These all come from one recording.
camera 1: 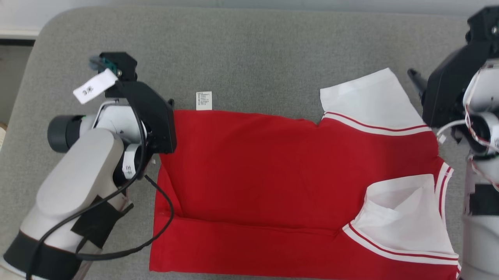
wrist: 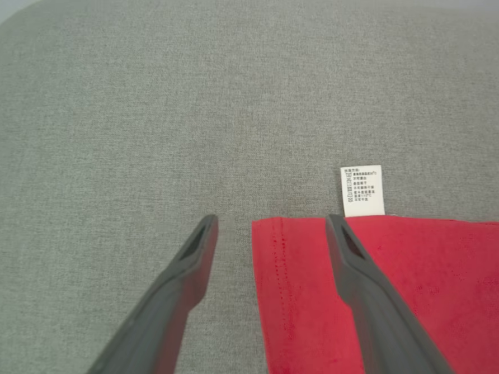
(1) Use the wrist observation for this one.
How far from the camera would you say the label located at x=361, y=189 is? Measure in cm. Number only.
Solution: 17.1
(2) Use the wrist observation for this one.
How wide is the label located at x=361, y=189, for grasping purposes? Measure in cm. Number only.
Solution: 2.6
